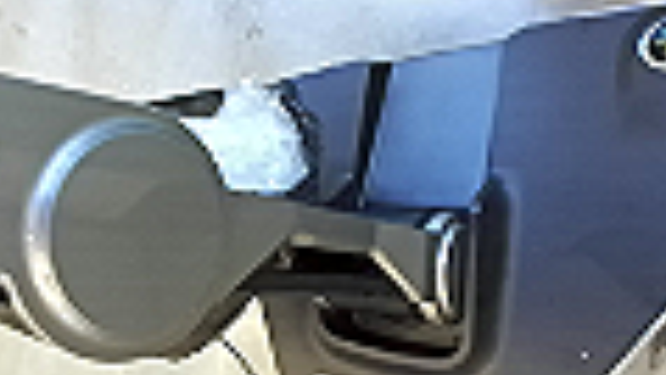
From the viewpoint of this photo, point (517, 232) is 56 cm away.
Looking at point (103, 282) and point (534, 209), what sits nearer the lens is point (103, 282).
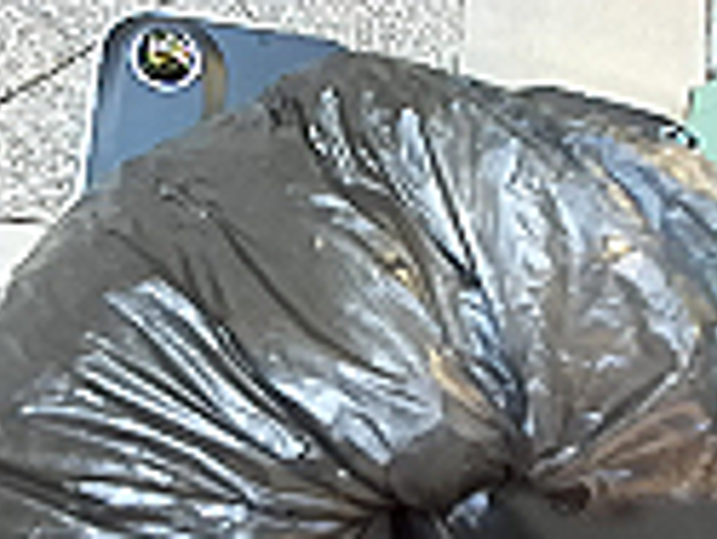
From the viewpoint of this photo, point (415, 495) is 11 cm away.
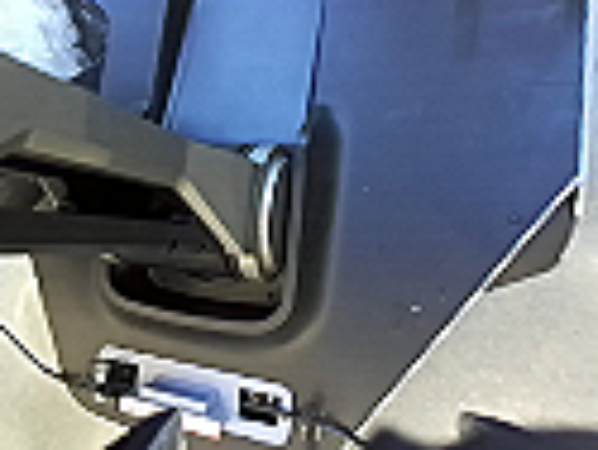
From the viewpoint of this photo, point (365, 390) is 38 cm away.
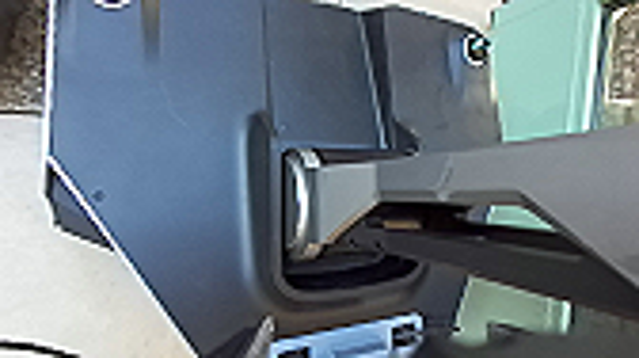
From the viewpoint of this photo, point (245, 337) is 14 cm away.
